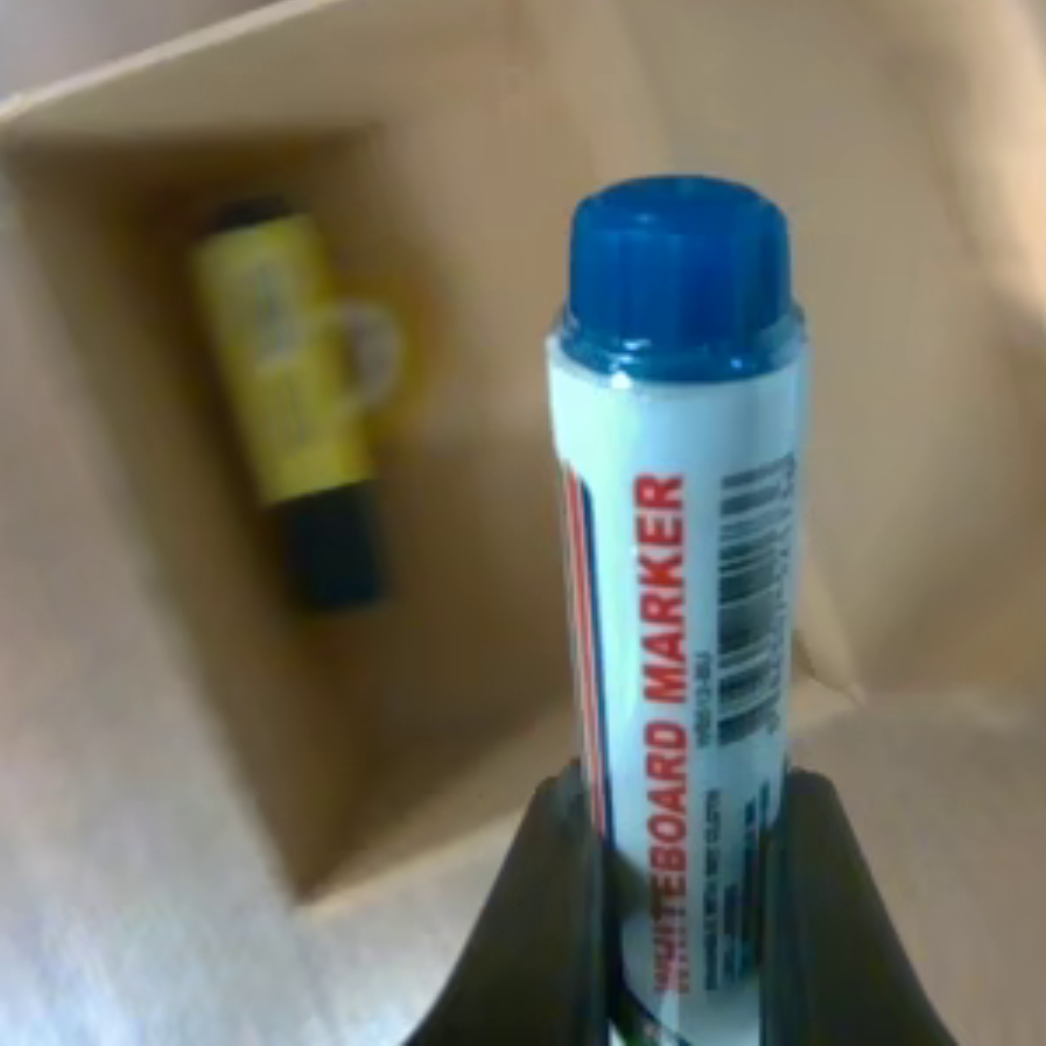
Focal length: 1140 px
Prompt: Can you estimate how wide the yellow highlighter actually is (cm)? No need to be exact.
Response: 3 centimeters.

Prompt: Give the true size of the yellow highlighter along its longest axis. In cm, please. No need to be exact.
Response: 11 centimeters.

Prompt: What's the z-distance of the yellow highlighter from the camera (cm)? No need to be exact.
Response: 30 centimeters.

